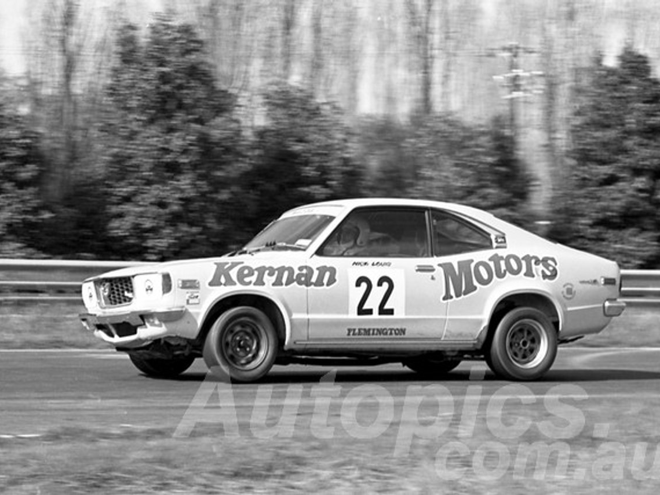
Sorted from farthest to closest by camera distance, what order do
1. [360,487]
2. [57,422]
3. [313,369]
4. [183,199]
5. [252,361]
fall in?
1. [183,199]
2. [313,369]
3. [252,361]
4. [57,422]
5. [360,487]

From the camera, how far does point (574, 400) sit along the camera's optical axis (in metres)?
9.75

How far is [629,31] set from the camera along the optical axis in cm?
2695

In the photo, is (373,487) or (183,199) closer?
(373,487)

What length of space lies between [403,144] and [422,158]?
56cm

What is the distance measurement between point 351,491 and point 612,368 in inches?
284

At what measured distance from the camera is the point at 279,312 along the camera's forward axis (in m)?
10.6

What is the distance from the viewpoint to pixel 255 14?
25.0 metres

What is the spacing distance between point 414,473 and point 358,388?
3.91 metres

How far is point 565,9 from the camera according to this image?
87.6 feet

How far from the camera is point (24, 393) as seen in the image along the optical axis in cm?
966

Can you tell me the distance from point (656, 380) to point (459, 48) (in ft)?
49.8

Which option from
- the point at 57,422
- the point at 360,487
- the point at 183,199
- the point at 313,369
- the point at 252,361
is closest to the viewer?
the point at 360,487

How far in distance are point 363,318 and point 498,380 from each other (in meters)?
1.38

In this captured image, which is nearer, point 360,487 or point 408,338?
point 360,487

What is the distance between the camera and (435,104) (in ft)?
82.1

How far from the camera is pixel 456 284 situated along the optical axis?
11.0 meters

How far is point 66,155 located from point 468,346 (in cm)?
1244

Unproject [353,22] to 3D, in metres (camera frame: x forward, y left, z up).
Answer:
(25.86, -0.45, 4.39)

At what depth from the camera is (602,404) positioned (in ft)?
31.2

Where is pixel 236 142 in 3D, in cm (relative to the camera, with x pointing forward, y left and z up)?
(2197, 156, 174)

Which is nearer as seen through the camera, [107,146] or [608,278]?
[608,278]

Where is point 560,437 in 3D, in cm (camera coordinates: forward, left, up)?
(770, -133, -110)
